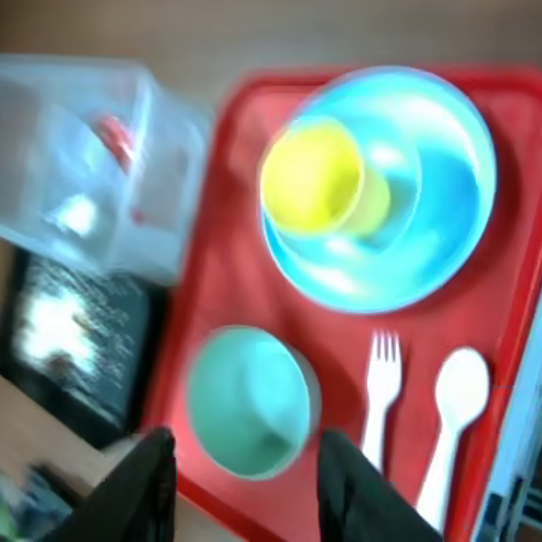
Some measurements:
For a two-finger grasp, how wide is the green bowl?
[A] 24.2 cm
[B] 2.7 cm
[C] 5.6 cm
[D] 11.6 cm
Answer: D
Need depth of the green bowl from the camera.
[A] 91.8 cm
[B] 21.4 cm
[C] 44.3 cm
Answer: C
